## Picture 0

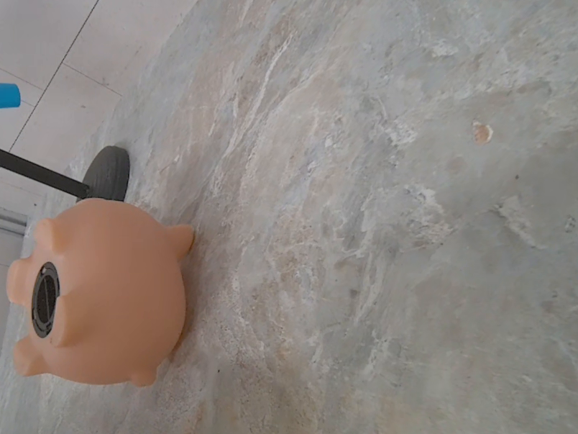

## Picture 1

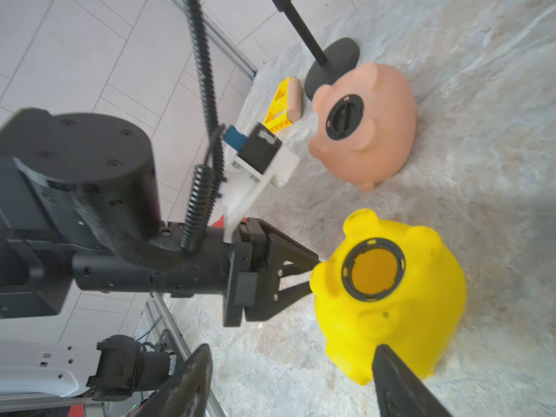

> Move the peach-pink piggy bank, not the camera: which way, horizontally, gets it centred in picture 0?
Right
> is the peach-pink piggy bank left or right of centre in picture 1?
Right
